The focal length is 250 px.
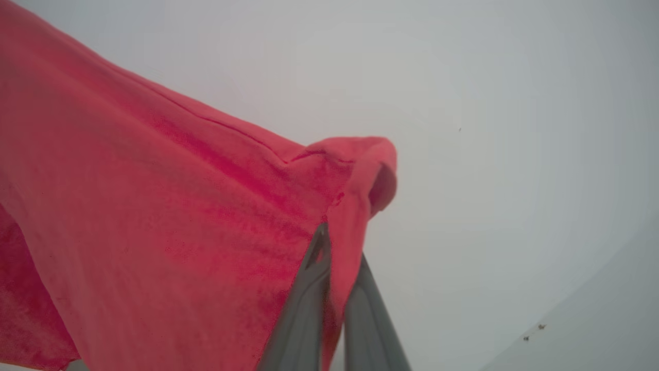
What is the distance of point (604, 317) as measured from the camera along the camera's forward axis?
0.377 metres

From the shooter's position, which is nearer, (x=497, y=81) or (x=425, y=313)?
(x=497, y=81)

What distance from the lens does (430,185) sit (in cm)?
36.3

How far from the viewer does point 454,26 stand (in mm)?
313

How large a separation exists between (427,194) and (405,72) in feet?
0.555

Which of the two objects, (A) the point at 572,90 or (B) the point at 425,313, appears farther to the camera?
(B) the point at 425,313

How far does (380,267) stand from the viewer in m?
0.351

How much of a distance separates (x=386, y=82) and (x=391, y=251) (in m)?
0.227

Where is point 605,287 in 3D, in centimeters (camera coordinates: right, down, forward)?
(41.7, 15.6, 35.9)

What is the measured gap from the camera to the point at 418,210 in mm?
359

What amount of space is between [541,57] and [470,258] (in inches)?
11.11

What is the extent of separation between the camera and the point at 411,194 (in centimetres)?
35.4

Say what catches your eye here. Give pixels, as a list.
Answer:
- garment (155, 206)

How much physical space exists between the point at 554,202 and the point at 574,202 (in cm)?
3.6

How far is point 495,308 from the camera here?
15.03 inches

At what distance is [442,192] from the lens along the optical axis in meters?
0.364

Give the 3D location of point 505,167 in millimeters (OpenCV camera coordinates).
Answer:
(245, -23, 346)
